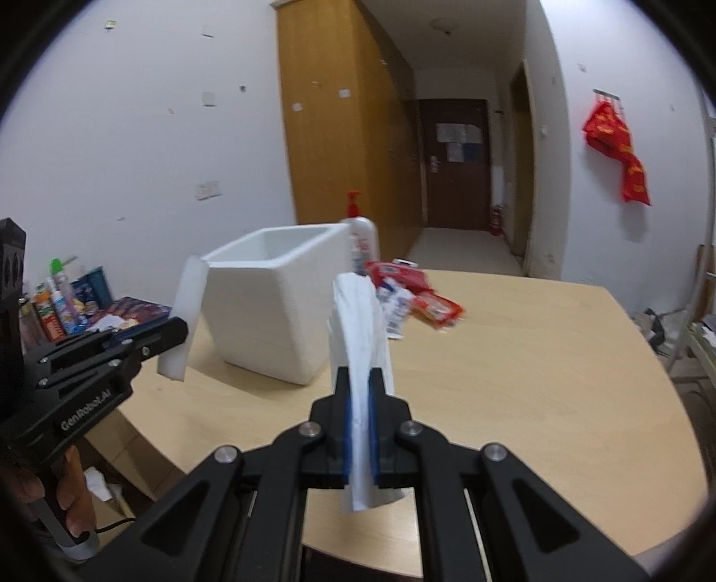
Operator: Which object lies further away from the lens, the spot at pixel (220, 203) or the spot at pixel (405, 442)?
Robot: the spot at pixel (220, 203)
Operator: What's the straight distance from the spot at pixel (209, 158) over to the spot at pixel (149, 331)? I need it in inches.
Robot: 55.8 inches
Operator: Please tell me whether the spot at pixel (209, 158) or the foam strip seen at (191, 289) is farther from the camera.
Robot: the spot at pixel (209, 158)
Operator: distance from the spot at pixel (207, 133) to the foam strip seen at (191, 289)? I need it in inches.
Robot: 55.9 inches
